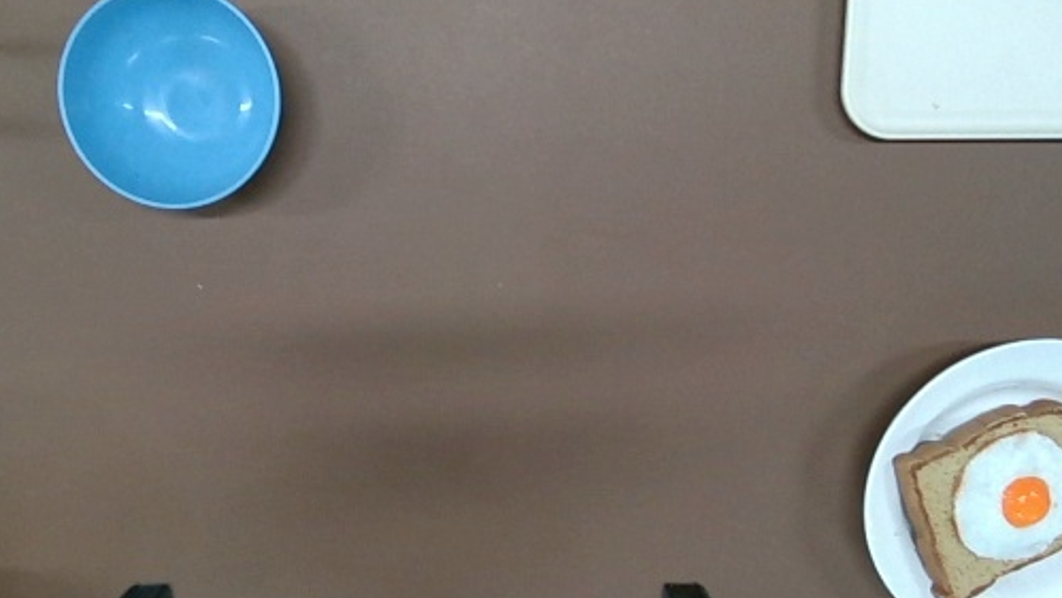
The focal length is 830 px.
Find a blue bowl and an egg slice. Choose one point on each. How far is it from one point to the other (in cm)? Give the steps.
Blue bowl: pixel (171, 90), depth ~ 53.7 cm
Egg slice: pixel (1016, 503), depth ~ 55.1 cm
Gap across the image ~ 62.7 cm
Depth gap = 55.1 - 53.7 = 1.4 cm
Total distance = sqrt(gap across the image**2 + depth gap**2) = sqrt(62.7**2 + 1.4**2) = 62.7 cm
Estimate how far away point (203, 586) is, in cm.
60.6
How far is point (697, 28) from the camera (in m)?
0.537
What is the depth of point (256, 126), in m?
0.533
